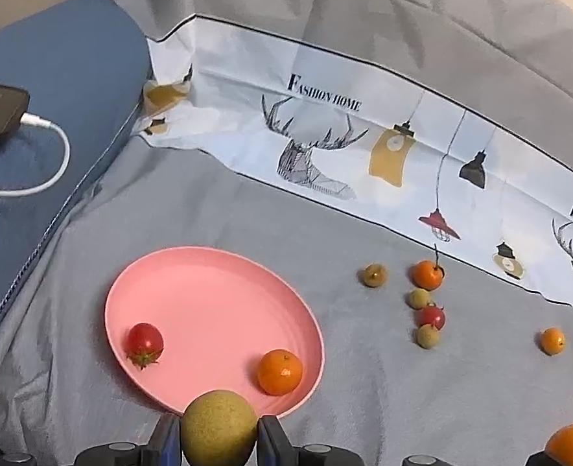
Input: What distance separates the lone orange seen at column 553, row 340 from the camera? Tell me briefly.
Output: I'd estimate 24.1in.
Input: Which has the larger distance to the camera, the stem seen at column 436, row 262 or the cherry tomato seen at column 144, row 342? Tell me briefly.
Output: the stem
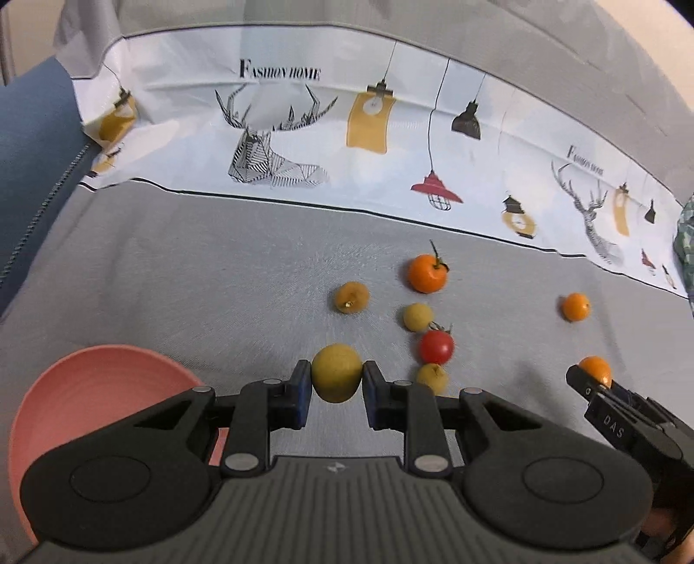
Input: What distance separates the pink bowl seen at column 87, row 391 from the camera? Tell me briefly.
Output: I'd estimate 7.1in.
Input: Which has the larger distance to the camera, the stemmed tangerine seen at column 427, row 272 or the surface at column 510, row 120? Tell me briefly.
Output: the surface at column 510, row 120
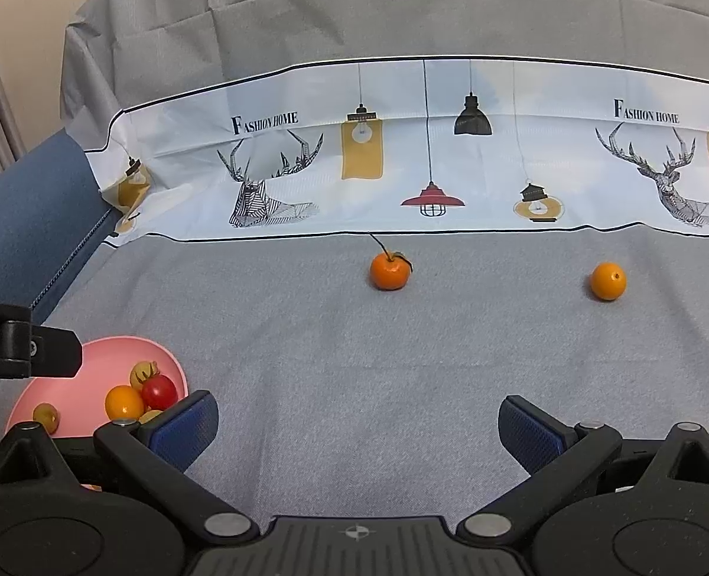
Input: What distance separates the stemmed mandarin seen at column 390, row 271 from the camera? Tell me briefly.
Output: I'd estimate 17.2in.
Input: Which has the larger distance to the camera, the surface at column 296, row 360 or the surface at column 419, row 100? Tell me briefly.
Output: the surface at column 419, row 100
